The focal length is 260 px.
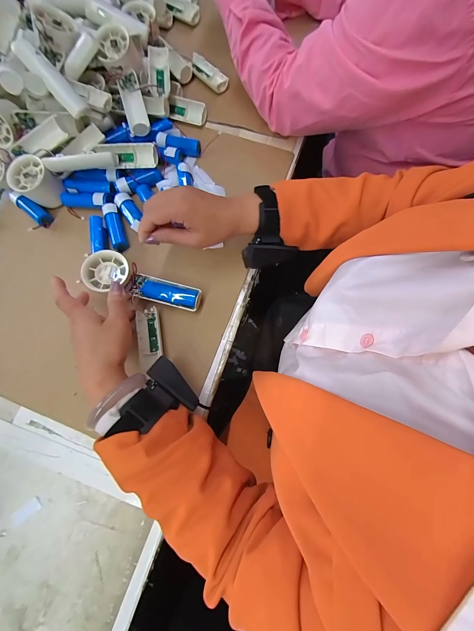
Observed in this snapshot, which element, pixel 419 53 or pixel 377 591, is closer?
pixel 377 591

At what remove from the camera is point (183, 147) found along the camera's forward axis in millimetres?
421

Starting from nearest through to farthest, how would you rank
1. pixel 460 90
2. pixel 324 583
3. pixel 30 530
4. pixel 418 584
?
pixel 418 584
pixel 324 583
pixel 460 90
pixel 30 530

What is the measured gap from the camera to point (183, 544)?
9.10 inches

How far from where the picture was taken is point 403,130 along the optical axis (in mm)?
326

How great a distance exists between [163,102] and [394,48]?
33.6 cm

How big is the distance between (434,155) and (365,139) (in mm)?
110

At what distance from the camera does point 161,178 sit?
0.424 meters

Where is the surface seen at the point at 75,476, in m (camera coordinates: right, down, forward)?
(-0.202, 0.202, 0.341)

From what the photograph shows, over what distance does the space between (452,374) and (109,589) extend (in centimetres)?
42.1

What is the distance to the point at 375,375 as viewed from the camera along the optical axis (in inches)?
7.30

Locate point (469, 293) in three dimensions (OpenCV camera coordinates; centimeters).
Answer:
(13.9, -1.3, 15.2)

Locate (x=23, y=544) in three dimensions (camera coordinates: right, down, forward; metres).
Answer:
(-0.256, 0.274, 0.329)

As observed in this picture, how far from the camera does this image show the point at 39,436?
354mm

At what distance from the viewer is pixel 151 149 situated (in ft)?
1.291

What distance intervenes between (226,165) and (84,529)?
550 mm

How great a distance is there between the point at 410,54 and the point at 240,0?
0.923 ft

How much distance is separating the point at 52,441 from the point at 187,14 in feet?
2.515

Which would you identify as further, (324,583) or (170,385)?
(170,385)

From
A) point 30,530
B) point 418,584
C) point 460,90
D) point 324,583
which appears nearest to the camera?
point 418,584

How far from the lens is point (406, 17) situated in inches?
8.92

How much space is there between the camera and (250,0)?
35.7 centimetres

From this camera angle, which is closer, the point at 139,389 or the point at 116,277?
the point at 139,389
